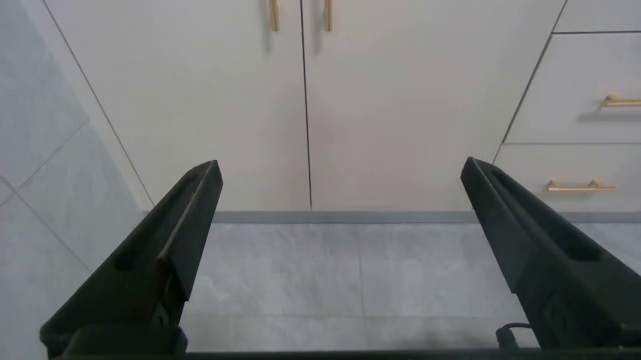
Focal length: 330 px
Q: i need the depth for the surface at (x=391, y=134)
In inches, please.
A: 24.3 inches.
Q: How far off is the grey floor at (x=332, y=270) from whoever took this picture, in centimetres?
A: 79.5 centimetres.
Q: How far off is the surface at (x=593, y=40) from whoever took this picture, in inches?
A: 19.3 inches.
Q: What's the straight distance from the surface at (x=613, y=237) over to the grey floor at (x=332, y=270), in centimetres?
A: 75.1 centimetres.
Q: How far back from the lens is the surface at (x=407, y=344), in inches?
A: 26.5 inches.
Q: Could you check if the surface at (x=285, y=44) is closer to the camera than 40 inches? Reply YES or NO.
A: YES.
